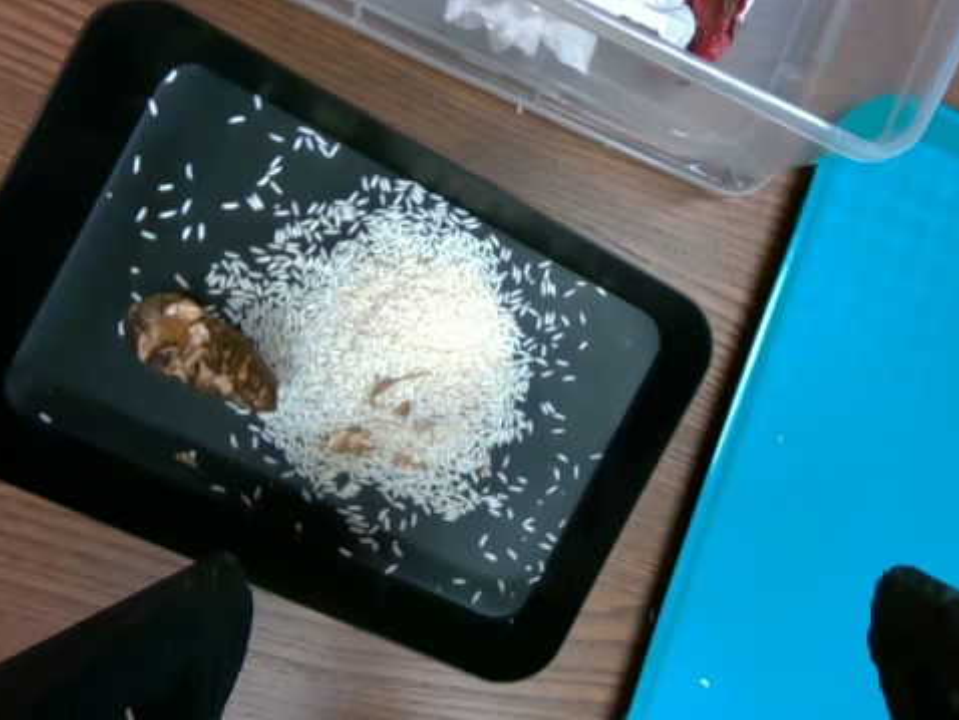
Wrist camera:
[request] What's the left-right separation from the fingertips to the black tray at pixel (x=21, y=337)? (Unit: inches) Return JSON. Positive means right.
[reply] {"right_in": -8.8}
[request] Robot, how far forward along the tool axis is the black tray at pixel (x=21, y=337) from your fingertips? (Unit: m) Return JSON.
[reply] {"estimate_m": 0.172}
